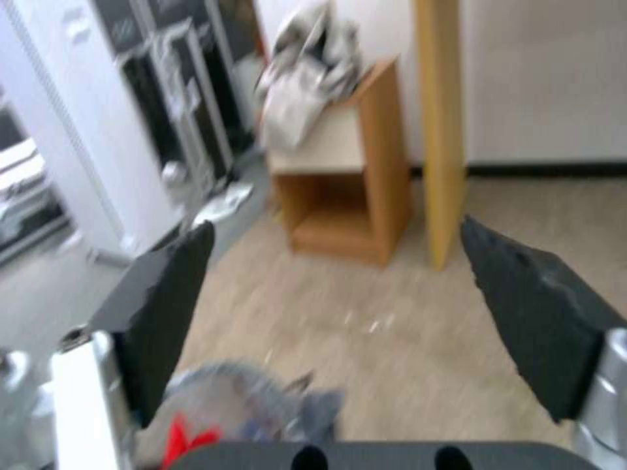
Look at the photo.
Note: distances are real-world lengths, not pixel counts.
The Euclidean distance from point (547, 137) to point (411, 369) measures 81.4 cm.
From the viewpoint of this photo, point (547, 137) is 108.6 cm away.
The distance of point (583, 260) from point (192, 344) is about 115.2 cm.
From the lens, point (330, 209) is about 127.7 cm away.
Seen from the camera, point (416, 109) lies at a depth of 128.6 cm.
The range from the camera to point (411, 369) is 76.4 cm.
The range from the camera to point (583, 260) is 84.1 cm.
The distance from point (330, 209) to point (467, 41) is 65.6 cm.
